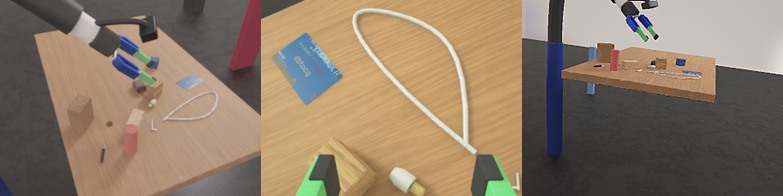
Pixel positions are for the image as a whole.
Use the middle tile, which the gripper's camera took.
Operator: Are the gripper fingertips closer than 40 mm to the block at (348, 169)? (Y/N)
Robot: N
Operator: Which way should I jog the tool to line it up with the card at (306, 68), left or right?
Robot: left
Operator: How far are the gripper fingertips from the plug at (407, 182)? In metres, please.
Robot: 0.110 m
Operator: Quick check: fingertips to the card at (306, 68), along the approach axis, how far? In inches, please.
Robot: 7.7 in
